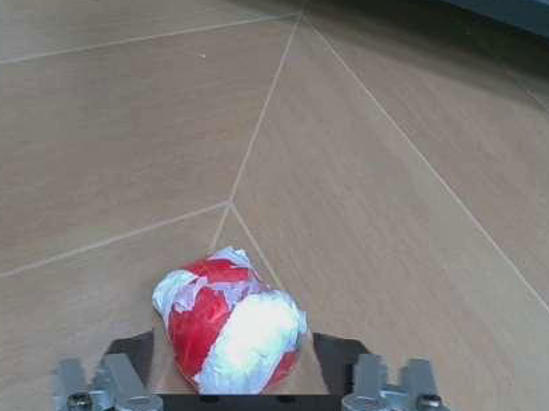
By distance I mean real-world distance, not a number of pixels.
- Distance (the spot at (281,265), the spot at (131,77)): 15 cm
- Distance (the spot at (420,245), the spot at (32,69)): 25 cm
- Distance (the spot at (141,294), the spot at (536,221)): 26 cm
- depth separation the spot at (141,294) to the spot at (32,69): 6 cm
